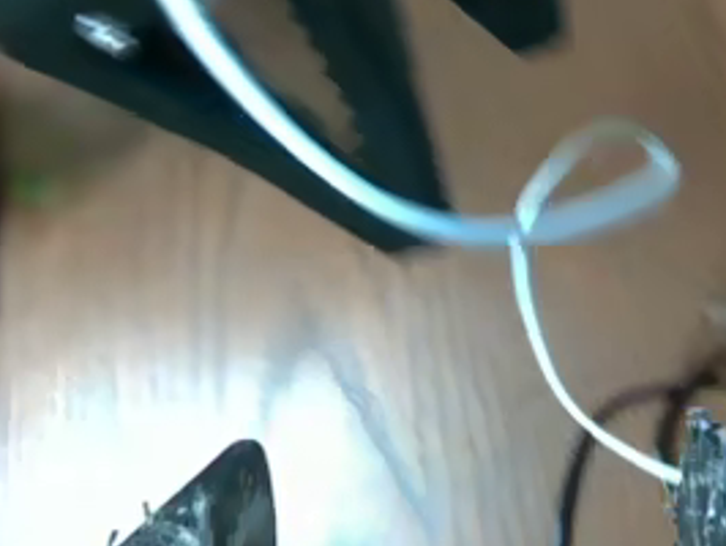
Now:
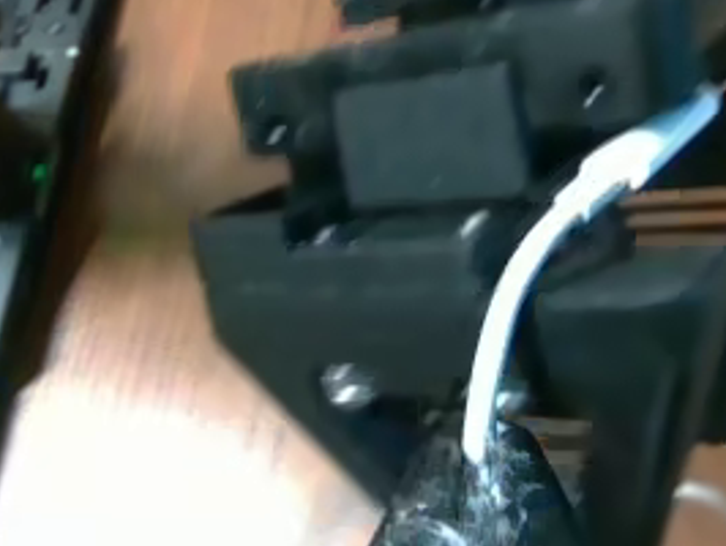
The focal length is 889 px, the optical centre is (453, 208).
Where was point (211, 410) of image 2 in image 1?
[153, 309]
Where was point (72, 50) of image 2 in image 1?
out of view
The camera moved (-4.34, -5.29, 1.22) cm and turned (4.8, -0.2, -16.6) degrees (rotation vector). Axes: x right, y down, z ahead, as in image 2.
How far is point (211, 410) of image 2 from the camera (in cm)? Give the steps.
In image 1: (153, 309)
Lens distortion: small
With the camera's turn undone = (153, 309) rotated by (-4.8, 0.2, 16.6) degrees = (127, 293)
Parallax in y = 293 - 410 = -117 px
Pixels from centre = 293 - 208 = 85 px
Depth = (focal length * move down - pixels from centre * move ahead) / parallax = (889 * (-5.29) - 85 * 1.22) / (-117) = (-4702.81 - 103.7) / (-117) = -4806.51 / (-117) = 41.1 cm
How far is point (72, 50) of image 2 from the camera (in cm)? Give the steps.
In image 1: out of view, so can't triangulate
Depth ~ 48.5 cm
